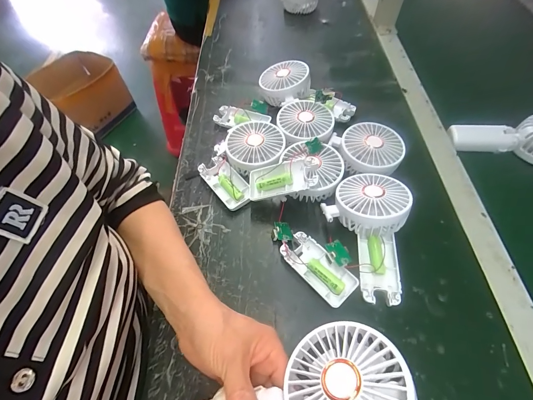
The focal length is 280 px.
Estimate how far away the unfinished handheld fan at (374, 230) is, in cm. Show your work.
Opposite edges: (368, 173), (368, 303)
Physical span ≈ 15.7 cm
Span in the image = 303 - 173 = 130 px
Distance from the camera = focal length * physical span / span in the image = 280 * 15.7 / 130 = 33.8 cm
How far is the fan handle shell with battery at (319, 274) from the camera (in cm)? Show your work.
Opposite edges: (283, 242), (343, 302)
Physical span ≈ 10.2 cm
Span in the image = sqrt((343 - 283)^2 + (302 - 242)^2) = 85 px
Distance from the camera = focal length * physical span / span in the image = 280 * 10.2 / 85 = 33.6 cm
